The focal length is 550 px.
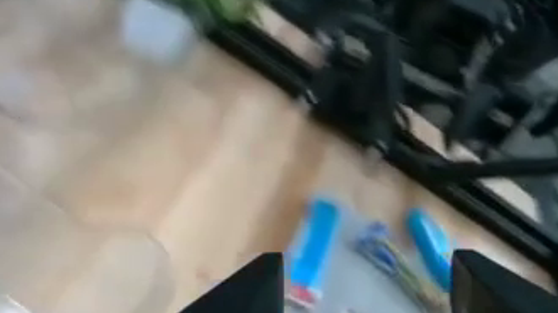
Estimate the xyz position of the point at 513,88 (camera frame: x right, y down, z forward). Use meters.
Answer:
(0.210, -0.061, 0.478)

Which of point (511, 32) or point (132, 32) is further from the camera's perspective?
point (132, 32)

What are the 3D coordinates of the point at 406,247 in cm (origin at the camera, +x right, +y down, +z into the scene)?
(14.3, 10.2, 59.7)

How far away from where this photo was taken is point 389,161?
2.341ft

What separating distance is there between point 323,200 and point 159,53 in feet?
0.74

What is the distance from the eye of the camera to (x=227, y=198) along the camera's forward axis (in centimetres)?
51.0

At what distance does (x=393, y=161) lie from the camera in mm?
713

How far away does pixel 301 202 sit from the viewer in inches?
22.05

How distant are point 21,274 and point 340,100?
0.44 m

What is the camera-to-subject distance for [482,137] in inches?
20.02

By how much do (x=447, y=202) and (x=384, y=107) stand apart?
0.29 meters

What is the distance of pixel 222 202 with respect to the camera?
0.50m

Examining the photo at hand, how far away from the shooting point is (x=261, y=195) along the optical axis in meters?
0.54

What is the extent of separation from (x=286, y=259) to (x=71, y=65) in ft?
0.88

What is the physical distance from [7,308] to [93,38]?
0.32 meters

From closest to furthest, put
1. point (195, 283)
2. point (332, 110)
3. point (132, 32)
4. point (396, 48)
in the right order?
1. point (195, 283)
2. point (396, 48)
3. point (132, 32)
4. point (332, 110)

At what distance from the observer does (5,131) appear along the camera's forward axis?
433 mm

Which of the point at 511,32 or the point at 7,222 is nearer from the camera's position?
the point at 7,222

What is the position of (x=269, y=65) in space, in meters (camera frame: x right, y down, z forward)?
(-0.010, -0.114, 0.700)

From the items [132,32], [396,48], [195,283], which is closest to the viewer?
[195,283]

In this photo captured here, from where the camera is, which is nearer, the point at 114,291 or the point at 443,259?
the point at 114,291

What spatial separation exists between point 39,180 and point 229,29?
1.188 ft

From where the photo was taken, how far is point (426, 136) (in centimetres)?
81.1
